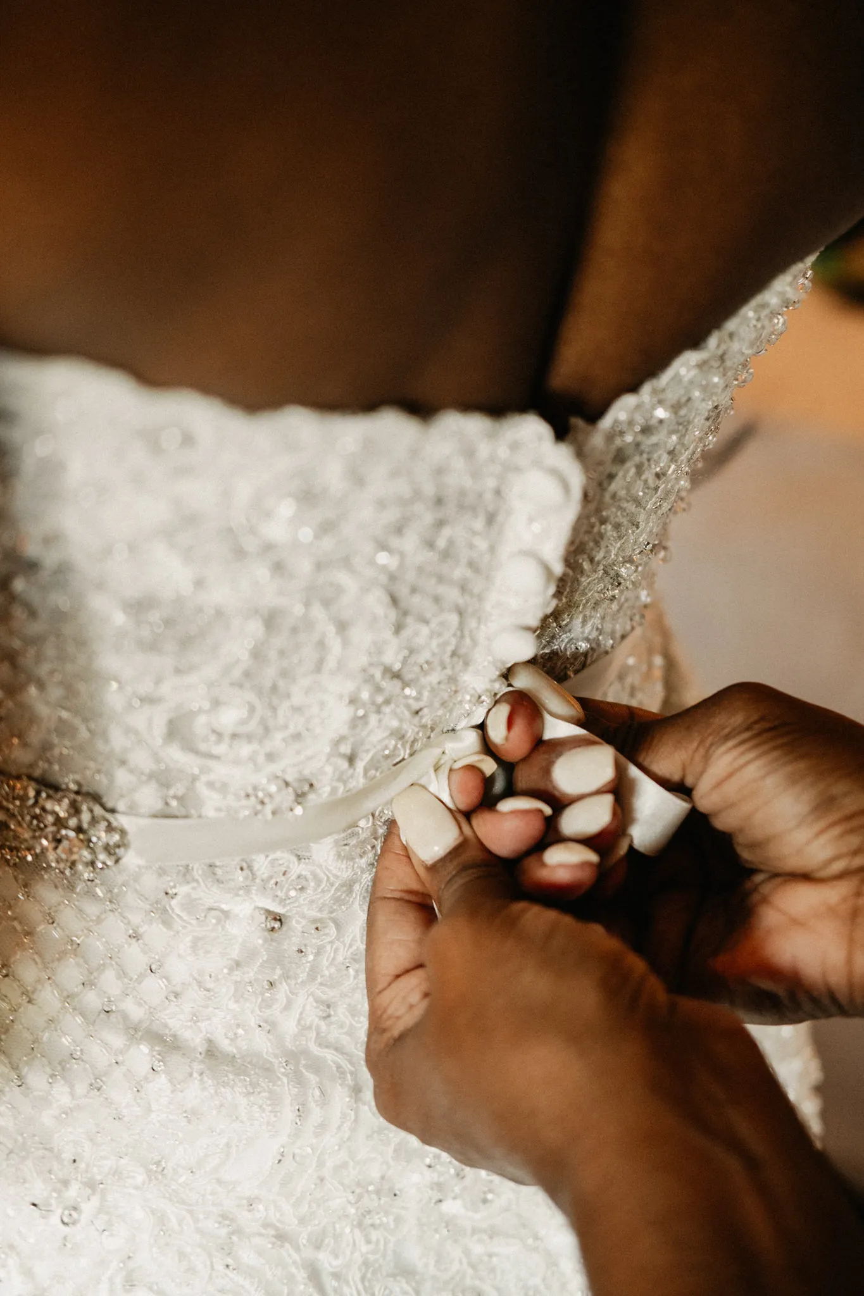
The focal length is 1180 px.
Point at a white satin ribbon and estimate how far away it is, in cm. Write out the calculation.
Location: (352, 807)
Edges: (131, 839), (687, 800)
Apparent span = √((687 − 131)² + (839 − 800)²) = 557 px
Physical span ≈ 17.5 cm
Distance = focal length × physical span ÷ apparent span = 1180 × 17.5 ÷ 557 = 37.1 cm
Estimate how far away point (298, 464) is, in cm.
28.8
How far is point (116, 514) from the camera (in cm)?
28.4
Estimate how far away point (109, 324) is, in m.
0.269
